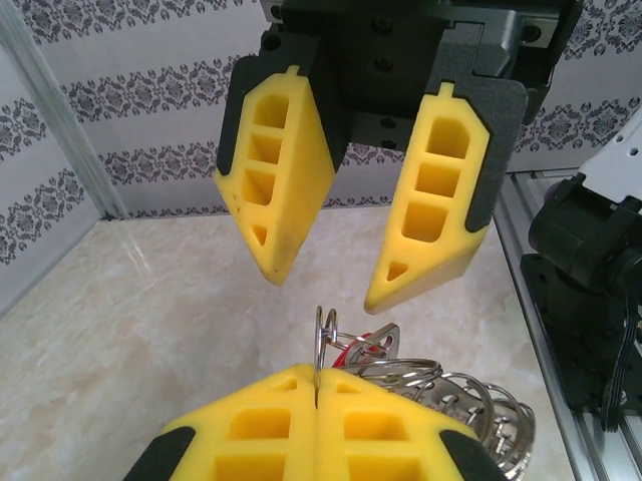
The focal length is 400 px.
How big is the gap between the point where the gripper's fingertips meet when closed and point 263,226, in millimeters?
51

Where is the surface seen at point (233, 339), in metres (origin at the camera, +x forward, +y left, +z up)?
(0.464, 0.095, -0.112)

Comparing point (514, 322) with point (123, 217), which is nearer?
point (514, 322)

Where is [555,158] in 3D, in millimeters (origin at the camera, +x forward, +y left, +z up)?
(610, -376, 133)

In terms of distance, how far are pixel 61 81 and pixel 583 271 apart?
2.666 feet

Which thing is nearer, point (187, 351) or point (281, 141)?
point (281, 141)

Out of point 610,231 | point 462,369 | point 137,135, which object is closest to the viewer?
point 610,231

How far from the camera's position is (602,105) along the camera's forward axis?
55.4cm

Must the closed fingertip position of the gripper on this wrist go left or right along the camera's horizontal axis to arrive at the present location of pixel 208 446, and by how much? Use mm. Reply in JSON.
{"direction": "left", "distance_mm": 17}

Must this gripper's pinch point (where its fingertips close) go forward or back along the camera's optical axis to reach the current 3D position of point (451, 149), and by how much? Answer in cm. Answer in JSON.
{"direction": "forward", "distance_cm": 1.9}

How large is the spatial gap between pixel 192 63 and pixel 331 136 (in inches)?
22.30

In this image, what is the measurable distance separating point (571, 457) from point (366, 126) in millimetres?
314

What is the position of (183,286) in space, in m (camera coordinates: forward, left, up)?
(0.561, 0.187, -0.060)

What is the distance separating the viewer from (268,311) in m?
0.491

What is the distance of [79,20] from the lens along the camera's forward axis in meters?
0.611

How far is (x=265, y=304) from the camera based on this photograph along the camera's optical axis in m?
0.502

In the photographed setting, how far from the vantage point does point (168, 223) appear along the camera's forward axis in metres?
0.709

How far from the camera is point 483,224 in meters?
0.102

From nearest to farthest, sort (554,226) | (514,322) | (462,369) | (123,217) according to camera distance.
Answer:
(554,226)
(462,369)
(514,322)
(123,217)

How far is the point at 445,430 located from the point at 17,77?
0.844 metres

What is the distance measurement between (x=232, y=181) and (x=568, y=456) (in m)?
0.343

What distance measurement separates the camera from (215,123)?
2.234 feet

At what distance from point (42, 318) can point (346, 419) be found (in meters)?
0.632

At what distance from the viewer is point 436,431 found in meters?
0.064

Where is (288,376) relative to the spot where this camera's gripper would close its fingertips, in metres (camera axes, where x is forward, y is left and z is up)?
(-0.009, 0.006, 0.006)

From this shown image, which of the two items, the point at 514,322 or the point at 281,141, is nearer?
the point at 281,141

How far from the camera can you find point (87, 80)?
0.672 m
